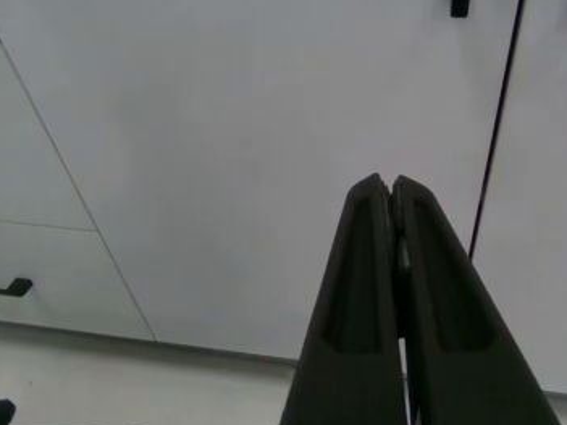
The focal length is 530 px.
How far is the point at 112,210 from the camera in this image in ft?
1.835

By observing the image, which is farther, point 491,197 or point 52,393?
point 52,393

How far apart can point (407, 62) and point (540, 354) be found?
0.380m

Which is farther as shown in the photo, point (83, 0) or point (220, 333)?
point (220, 333)

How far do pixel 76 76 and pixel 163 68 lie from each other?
0.080 meters

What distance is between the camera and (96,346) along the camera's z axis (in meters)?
0.860

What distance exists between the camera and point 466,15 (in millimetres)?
300

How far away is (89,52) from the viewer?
0.425 meters

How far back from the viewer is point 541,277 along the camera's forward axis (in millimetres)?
464

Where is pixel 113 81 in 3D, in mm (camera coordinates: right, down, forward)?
(-133, -104, 439)

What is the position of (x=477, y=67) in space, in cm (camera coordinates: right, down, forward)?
(13.1, -9.9, 34.2)

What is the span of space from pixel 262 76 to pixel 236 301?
302mm

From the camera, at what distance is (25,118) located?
499 millimetres

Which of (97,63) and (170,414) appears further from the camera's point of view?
(170,414)

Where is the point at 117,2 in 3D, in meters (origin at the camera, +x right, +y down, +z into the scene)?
(-0.116, -0.148, 0.387)

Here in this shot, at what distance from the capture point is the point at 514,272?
0.470m

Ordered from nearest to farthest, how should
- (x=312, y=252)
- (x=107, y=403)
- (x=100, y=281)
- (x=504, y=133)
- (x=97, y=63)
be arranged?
1. (x=504, y=133)
2. (x=97, y=63)
3. (x=312, y=252)
4. (x=100, y=281)
5. (x=107, y=403)

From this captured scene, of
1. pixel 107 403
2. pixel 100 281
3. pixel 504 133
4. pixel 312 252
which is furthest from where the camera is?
pixel 107 403

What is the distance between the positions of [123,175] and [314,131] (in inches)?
7.86

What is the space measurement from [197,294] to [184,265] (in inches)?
2.04

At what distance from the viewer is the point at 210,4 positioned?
0.367m

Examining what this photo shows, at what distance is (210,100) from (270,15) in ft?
0.305

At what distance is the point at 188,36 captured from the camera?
38.9 centimetres
